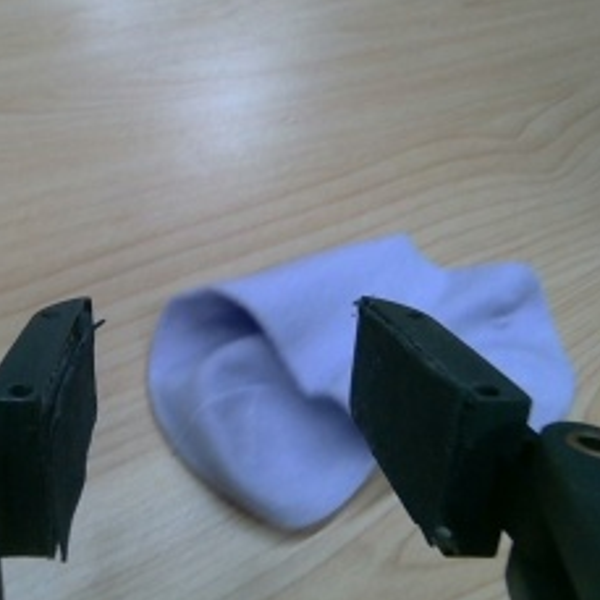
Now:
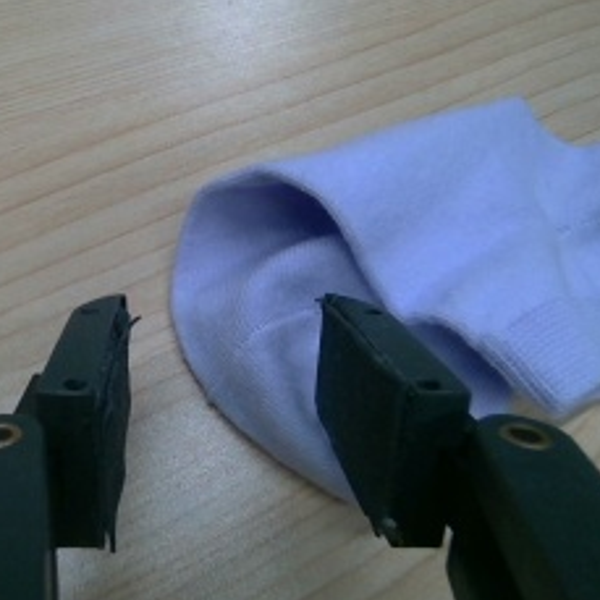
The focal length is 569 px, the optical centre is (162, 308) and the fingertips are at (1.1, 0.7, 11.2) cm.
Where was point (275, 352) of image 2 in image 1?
[220, 415]
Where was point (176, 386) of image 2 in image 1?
[146, 439]
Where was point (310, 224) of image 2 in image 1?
[244, 326]
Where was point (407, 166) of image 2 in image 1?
[315, 285]
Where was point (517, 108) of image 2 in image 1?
[399, 242]
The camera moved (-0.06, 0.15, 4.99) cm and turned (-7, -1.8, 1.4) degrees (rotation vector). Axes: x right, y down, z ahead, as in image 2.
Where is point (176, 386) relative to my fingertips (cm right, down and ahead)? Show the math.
Match in image 1: (146, 439)
Lens distortion: small
Without the rotation = (146, 439) rotated by (7, 1.8, -1.4) degrees = (166, 368)
Shift in y = 368 - 386 = -18 px
Pixels from centre = 368 - 308 = 60 px
Depth = (focal length * move down - pixels from centre * move ahead) / shift = (569 * 0.15 - 60 * 4.99) / (-18) = (85.35 - 299.4) / (-18) = -214.05 / (-18) = 11.9 cm
Right of the camera = (x - centre x) * depth / focal length = (176 - 162) * 11.9 / 569 = 0.3 cm
Down from the camera = (y - centre y) * depth / focal length = (386 - 308) * 11.9 / 569 = 1.6 cm
Offset = (right, down, depth) - fingertips = (0.3, 1.6, 11.9) - (1.1, 0.7, 11.2) = (-0.8, 0.9, 0.7) cm
Is that point where the fingertips would close? maybe
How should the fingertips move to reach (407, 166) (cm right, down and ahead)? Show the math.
Match in image 1: (315, 285)
Lens distortion: small
Without the rotation = (315, 285) rotated by (7, 1.8, -1.4) degrees = (335, 210)
Shift in x = 335 - 407 = -72 px
Pixels from centre = 335 - 162 = 173 px
Depth = (focal length * move right - pixels from centre * move ahead) / shift = (569 * (-0.06) - 173 * 4.99) / (-72) = (-34.14 - 863.27) / (-72) = -897.41 / (-72) = 12.5 cm
Right of the camera = (x - centre x) * depth / focal length = (407 - 162) * 12.5 / 569 = 5.4 cm
Down from the camera = (y - centre y) * depth / focal length = (166 - 308) * 12.5 / 569 = -3.1 cm
Offset = (right, down, depth) - fingertips = (5.4, -3.1, 12.5) - (1.1, 0.7, 11.2) = (4.3, -3.8, 1.3) cm
Is that point where the fingertips would close? no
